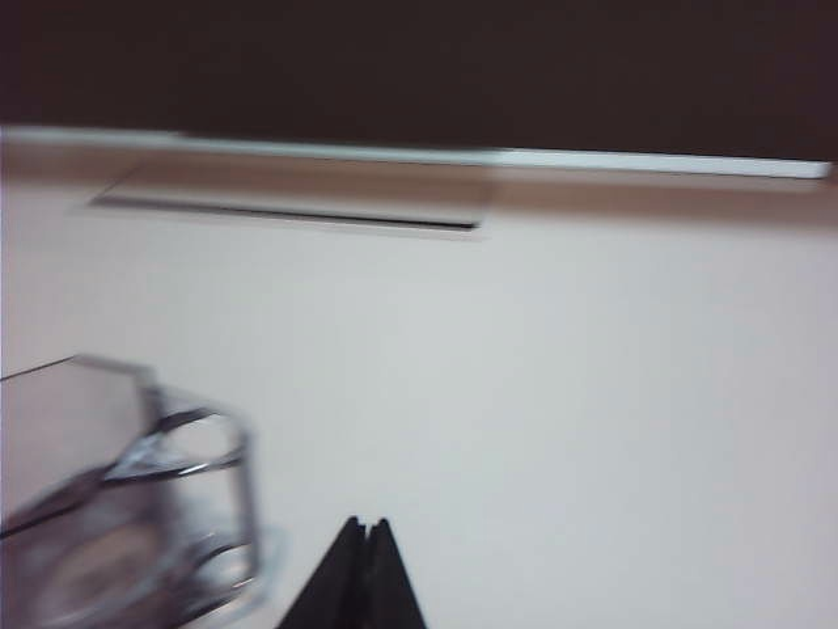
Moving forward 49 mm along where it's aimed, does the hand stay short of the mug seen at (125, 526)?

Yes

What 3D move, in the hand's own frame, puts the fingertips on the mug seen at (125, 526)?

Left: 128 mm, down: 138 mm and forward: 113 mm

